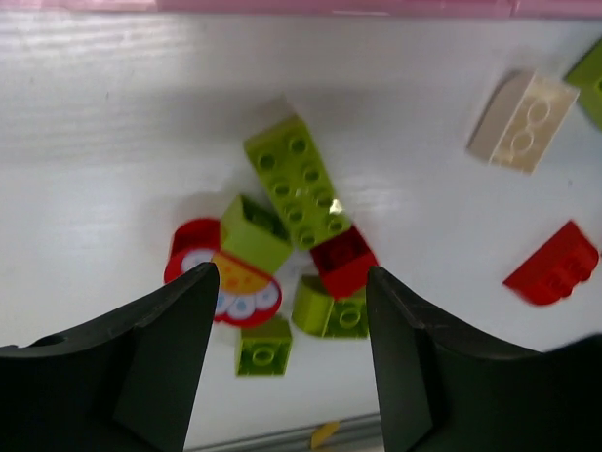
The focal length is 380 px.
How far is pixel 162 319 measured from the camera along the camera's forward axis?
0.311ft

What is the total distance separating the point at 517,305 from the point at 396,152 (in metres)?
0.17

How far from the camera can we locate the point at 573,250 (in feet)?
0.82

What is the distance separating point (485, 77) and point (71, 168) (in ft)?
0.70

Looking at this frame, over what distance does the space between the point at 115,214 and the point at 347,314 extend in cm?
14.4

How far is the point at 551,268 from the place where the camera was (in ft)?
0.84

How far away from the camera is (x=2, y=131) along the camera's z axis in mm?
170

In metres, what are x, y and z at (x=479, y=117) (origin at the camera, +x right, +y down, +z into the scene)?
(0.099, -0.060, 0.212)

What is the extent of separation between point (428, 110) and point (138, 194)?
15.8cm

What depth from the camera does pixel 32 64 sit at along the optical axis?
0.16 m

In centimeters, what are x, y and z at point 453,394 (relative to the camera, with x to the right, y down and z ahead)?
(2.4, 2.7, 6.0)

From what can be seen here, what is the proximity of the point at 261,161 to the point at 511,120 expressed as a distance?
12.8 cm

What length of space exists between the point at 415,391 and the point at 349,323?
6.21 inches

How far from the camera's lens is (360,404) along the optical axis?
0.31m

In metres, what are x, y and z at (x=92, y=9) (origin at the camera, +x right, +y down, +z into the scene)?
(-0.085, -0.088, 0.155)

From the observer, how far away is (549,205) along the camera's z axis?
0.825ft

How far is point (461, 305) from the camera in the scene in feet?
0.91

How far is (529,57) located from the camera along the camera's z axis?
0.659 ft

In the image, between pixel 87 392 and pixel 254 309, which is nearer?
pixel 87 392

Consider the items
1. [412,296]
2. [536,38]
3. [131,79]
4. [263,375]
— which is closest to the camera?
[412,296]

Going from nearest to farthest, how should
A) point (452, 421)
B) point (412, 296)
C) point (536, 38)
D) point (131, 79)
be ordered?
point (452, 421), point (412, 296), point (131, 79), point (536, 38)

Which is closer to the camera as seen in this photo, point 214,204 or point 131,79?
point 131,79
